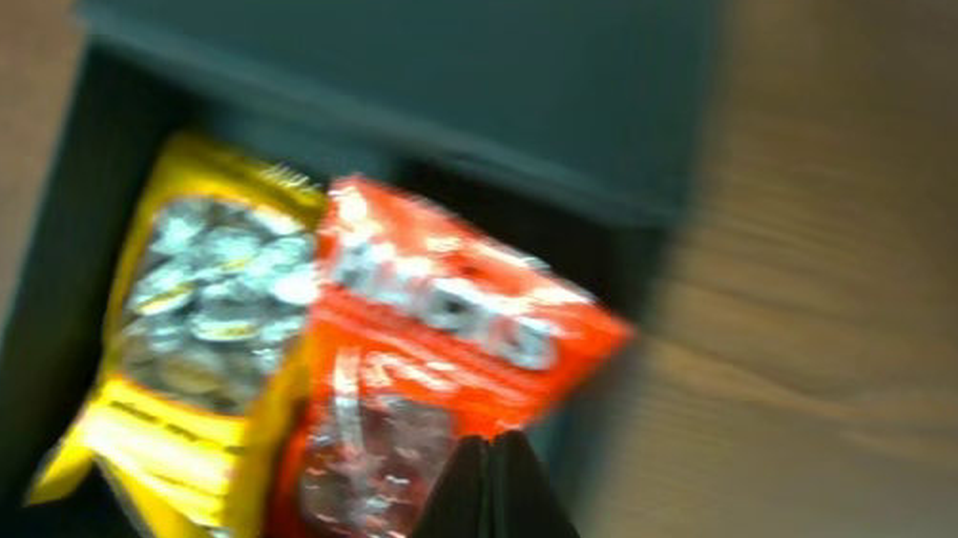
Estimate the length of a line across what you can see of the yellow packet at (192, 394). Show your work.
True size ≈ 14.2 cm
Endpoints: (143, 526), (279, 166)
Apparent size = √((279 - 143)² + (526 - 166)²) = 385 px
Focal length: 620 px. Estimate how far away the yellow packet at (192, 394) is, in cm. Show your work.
Distance = focal length · true size / apparent size = 620 · 14.2 / 385 = 22.9 cm
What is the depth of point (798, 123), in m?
0.284
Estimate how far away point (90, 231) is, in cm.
22.0
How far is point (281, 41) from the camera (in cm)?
19.2
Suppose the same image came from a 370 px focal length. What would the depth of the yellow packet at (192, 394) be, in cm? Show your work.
Distance = focal length · true size / apparent size = 370 · 14.2 / 385 = 13.6 cm
